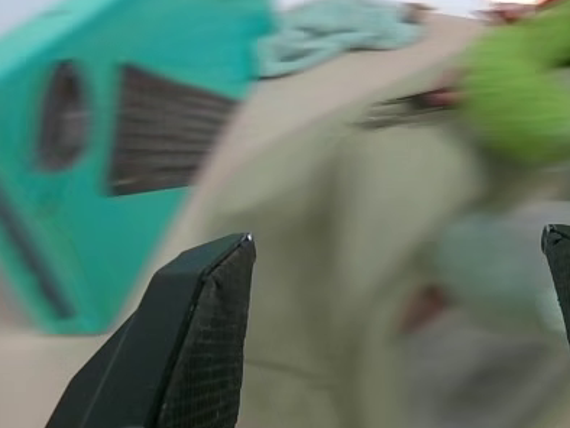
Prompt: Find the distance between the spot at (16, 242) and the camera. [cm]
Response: 32.1 centimetres

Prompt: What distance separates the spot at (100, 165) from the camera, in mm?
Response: 360 millimetres

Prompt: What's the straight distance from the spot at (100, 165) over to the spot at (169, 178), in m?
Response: 0.084 metres

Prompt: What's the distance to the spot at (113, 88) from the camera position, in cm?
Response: 37.8 centimetres

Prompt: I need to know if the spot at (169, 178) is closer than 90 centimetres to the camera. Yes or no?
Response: yes

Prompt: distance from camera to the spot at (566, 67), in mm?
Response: 164 millimetres

